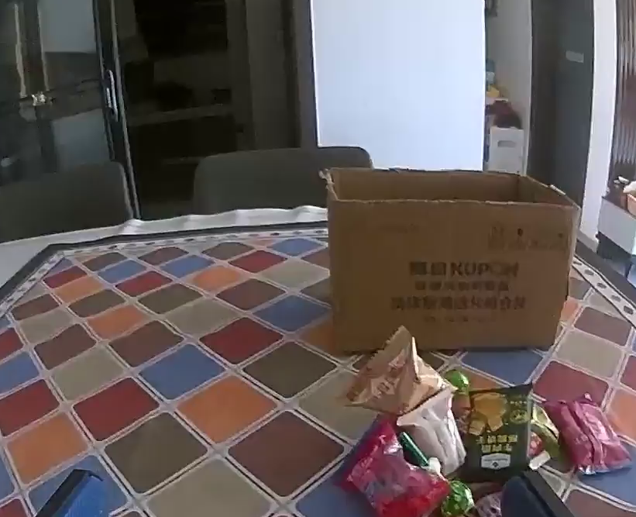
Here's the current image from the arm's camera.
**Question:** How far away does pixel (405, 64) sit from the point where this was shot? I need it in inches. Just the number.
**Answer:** 60.5

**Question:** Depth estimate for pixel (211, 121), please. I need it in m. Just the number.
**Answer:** 3.393

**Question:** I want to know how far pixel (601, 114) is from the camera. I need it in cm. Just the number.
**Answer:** 243.3

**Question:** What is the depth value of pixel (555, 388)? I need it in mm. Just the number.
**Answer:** 390

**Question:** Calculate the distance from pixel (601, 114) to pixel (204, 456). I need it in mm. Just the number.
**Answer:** 2959

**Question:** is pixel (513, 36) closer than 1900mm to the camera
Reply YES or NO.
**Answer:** NO

